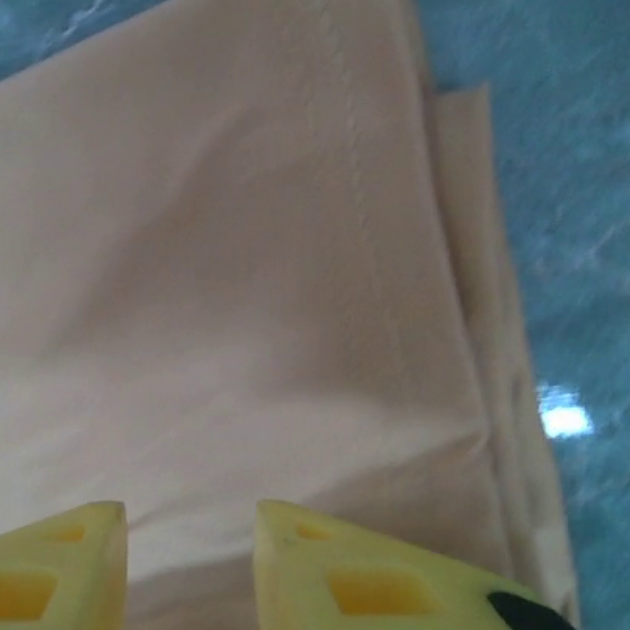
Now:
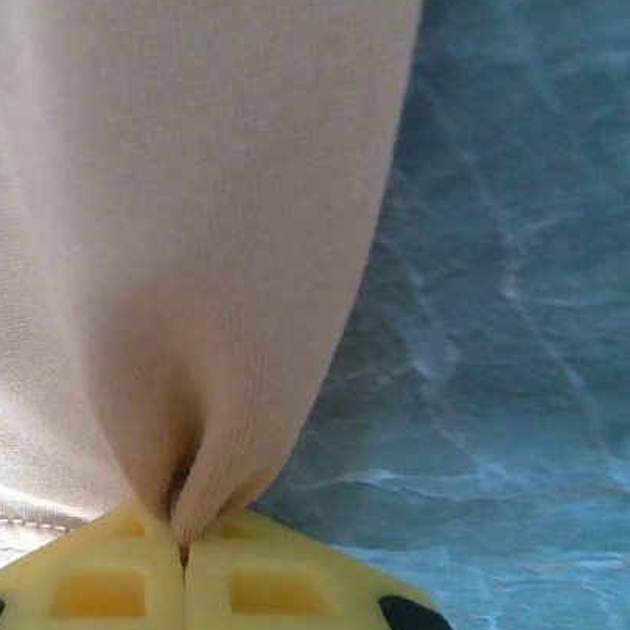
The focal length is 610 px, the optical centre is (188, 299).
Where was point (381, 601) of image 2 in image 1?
on the gripper
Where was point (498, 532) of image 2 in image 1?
out of view
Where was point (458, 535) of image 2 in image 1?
out of view
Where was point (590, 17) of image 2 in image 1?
out of view
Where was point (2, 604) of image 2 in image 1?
on the gripper
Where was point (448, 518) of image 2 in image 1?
out of view
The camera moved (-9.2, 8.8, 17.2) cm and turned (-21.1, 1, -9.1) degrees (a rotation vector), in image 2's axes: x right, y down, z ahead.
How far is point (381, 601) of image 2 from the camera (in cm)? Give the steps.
In image 1: it moves with the camera, so can't triangulate
Depth by eye ≈ 6.2 cm
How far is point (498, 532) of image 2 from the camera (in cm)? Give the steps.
In image 1: out of view, so can't triangulate
Depth by eye ≈ 8.1 cm
